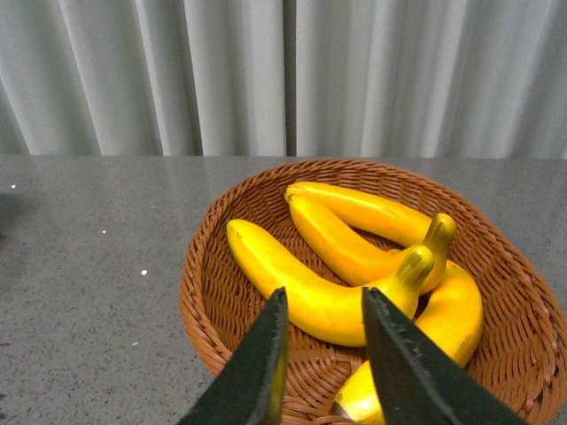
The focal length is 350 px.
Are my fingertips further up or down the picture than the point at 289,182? down
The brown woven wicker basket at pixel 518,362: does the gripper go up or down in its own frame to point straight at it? down
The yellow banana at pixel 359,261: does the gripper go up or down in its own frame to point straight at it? down
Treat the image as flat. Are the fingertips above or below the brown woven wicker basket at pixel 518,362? above
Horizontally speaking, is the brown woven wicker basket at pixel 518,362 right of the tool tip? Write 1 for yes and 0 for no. 1
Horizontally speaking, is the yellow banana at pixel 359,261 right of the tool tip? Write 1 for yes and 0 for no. 1
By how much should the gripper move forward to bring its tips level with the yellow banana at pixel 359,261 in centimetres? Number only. 17.7
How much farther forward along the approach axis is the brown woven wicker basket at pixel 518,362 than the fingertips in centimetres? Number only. 6.7
